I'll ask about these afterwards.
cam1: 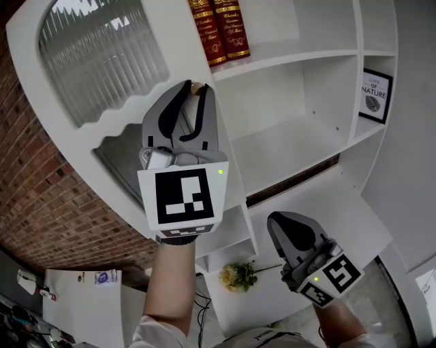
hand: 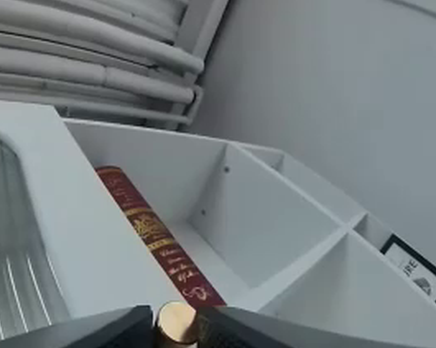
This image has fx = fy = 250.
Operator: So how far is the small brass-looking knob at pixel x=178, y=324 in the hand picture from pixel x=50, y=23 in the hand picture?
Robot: 913 mm
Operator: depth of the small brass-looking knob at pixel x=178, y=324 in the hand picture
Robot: 96 mm
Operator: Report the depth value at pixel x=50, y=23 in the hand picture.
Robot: 615 mm
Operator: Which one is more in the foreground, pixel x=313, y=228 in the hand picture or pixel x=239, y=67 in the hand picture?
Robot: pixel x=313, y=228 in the hand picture
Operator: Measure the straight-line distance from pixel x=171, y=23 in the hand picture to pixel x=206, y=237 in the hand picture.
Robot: 1299 mm
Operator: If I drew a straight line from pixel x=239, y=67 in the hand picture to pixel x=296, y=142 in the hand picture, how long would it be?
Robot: 505 mm
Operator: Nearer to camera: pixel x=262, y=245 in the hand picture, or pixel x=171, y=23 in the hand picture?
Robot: pixel x=262, y=245 in the hand picture
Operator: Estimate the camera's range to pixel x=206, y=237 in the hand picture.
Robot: 619 mm
